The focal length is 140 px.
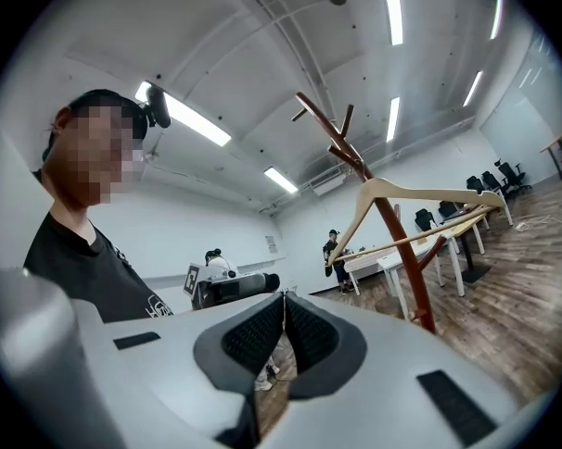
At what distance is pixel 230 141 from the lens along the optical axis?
2047mm

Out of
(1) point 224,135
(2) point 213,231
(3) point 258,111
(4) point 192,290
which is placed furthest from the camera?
(2) point 213,231

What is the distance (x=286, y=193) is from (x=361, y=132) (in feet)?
8.703

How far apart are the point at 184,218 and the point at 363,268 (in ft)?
14.426

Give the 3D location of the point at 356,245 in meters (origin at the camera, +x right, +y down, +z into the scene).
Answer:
(2.054, 0.593, 3.505)

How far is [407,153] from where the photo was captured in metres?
2.884

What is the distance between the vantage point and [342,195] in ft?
12.574

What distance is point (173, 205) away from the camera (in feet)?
6.873

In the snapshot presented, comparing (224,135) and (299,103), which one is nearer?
(224,135)

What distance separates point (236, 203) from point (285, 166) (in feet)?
5.115

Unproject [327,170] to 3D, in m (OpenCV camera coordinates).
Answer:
(1.139, -1.316, 3.177)

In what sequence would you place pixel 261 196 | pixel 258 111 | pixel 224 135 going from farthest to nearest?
pixel 261 196
pixel 258 111
pixel 224 135

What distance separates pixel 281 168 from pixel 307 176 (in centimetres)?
98.1

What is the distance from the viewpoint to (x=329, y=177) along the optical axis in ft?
11.563

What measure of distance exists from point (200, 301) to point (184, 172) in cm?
260.7

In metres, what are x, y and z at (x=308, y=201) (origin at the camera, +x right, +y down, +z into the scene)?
(0.868, -0.737, 4.353)

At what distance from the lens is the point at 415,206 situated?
2.799 meters

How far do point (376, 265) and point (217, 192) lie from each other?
443.1 cm

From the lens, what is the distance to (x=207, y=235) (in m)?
2.465

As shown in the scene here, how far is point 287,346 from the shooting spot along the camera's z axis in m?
1.550

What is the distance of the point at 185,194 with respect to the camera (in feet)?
7.778

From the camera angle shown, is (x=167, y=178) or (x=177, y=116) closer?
(x=177, y=116)

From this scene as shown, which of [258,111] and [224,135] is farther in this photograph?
[258,111]
